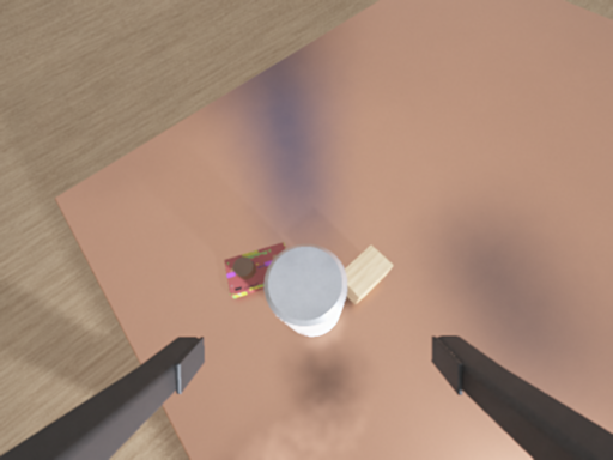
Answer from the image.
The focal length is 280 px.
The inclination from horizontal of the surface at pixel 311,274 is 0 degrees.
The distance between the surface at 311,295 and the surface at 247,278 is 13.9 cm.
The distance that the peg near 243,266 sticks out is 1.6 cm.
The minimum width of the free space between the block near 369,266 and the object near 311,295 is 0.5 cm.
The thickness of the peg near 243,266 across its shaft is 2.4 cm.
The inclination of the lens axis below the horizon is 66 degrees.
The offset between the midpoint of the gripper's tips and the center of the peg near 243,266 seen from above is 12.8 cm.
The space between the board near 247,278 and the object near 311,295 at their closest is 0.5 cm.
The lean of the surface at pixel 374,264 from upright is 90 degrees.
